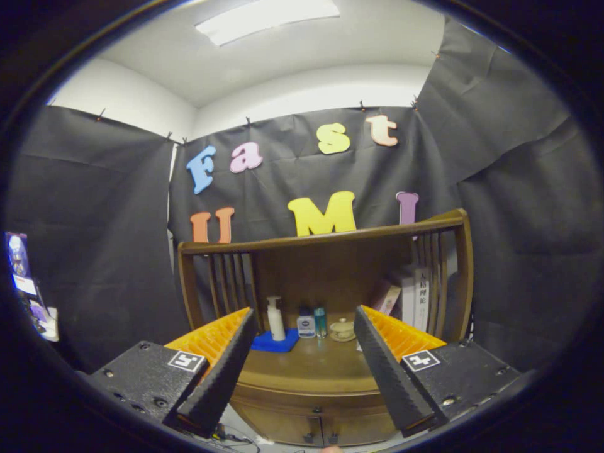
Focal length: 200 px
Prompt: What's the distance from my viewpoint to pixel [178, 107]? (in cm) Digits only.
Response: 156.0

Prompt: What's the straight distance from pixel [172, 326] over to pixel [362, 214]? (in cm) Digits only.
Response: 138.3

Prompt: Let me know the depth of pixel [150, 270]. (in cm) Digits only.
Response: 92.9

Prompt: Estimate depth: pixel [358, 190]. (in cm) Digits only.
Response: 105.1

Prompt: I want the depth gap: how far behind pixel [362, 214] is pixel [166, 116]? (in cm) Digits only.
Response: 36.3

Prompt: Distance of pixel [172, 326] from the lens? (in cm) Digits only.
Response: 90.6

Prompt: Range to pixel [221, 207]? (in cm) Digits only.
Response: 118.9

